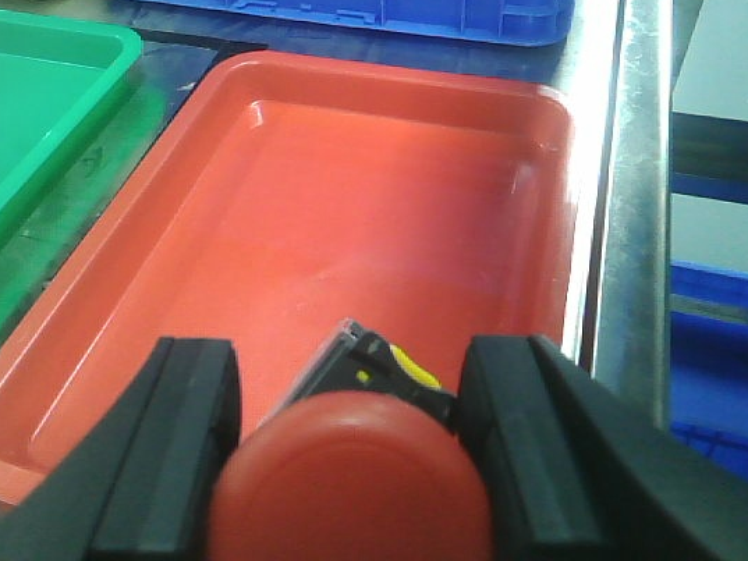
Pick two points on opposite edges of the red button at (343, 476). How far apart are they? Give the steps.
Real size: about 3.3 cm
Opposite edges: (222, 476), (479, 476)
Size in the image = 479 - 222 = 257 px
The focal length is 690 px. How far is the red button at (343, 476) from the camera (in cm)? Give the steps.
Depth = focal length * real size / size in the image = 690 * 3.3 / 257 = 8.9 cm
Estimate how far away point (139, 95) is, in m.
0.528
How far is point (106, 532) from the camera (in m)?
0.072
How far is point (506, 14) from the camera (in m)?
0.512
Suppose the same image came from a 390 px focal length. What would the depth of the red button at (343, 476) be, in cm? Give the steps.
Depth = focal length * real size / size in the image = 390 * 3.3 / 257 = 5.0 cm
